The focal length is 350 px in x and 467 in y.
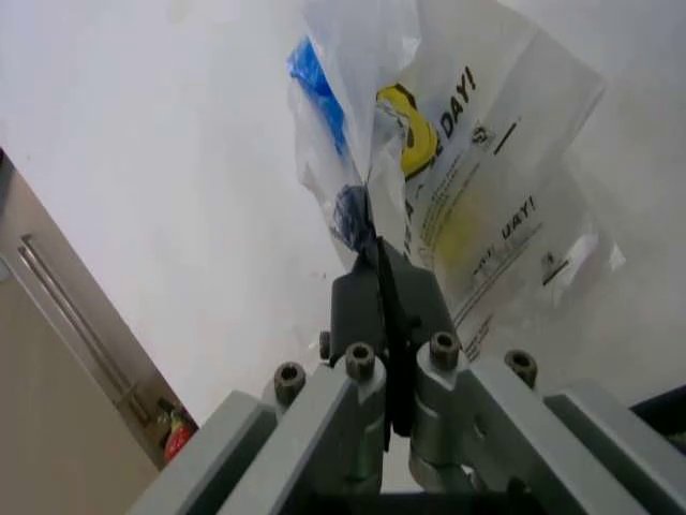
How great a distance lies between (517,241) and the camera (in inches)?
19.30

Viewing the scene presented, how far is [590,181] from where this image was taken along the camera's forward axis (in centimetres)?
44.4

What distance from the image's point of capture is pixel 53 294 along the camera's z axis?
2912 mm

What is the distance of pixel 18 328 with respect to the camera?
1.674 meters

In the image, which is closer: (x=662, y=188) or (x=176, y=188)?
(x=662, y=188)

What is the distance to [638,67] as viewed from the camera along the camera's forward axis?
15.52 inches

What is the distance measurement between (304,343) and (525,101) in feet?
1.598

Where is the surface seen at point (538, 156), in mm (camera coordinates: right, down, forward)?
(262, -103, 453)

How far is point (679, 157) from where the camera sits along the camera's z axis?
0.406 m

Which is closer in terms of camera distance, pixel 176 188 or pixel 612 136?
pixel 612 136

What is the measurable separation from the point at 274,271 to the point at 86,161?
462 mm

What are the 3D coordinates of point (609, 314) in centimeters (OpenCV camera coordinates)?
(38.0, 5.7, 48.3)

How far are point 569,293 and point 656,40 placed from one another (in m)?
0.246

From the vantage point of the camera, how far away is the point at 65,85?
68.8 centimetres

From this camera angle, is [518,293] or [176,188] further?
[176,188]

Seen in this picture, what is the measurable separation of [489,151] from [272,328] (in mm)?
471

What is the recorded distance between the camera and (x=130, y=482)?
188.6 cm
